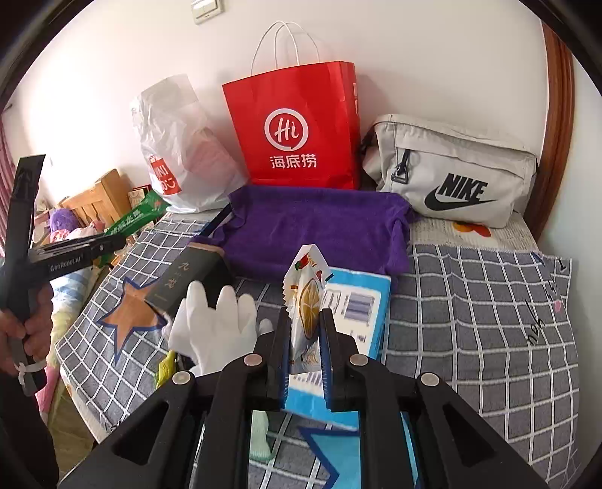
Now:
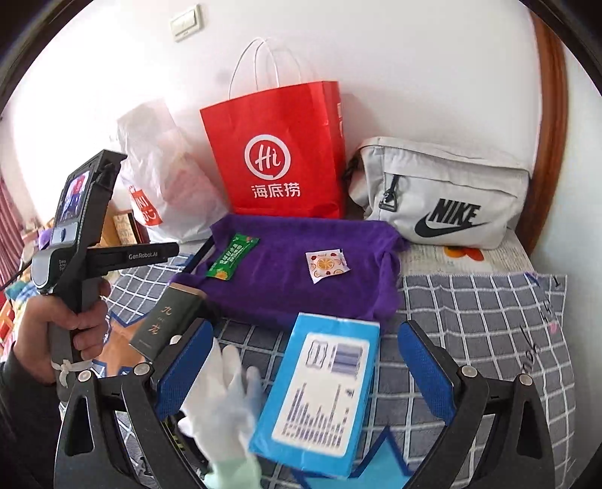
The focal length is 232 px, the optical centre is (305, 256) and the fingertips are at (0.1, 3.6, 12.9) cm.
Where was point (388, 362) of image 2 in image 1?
[398, 320]
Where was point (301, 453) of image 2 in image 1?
[311, 400]
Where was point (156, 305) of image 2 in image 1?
[173, 264]
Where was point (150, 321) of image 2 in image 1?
[167, 277]
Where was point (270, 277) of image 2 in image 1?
[286, 239]
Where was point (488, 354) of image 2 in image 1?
[495, 322]
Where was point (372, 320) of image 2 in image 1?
[384, 274]
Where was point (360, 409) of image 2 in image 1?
[372, 354]
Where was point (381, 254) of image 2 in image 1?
[392, 221]
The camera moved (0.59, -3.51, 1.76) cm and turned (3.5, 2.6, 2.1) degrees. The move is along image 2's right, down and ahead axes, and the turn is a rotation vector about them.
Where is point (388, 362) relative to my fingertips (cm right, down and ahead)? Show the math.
Match in image 1: (398, 320)
Lens distortion: too large to triangulate
Depth ≈ 24.1 cm
Right of the camera ≈ 9.7 cm
Down from the camera ≈ 12.5 cm
From the fingertips = (right, down, depth) - fingertips = (9.7, 12.5, 24.1) - (0.1, 3.6, 12.9) = (9.6, 8.9, 11.2) cm
If I closed now, would that point be between the fingertips? no
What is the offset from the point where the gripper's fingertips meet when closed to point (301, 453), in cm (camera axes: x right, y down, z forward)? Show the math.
Match in image 1: (311, 400)
Lens distortion: too large to triangulate
Depth ≈ 13.9 cm
Right of the camera ≈ -0.4 cm
Down from the camera ≈ 16.2 cm
From the fingertips = (right, down, depth) - fingertips = (-0.4, 16.2, 13.9) - (0.1, 3.6, 12.9) = (-0.5, 12.6, 1.0) cm
If I closed now, would that point be between the fingertips? no
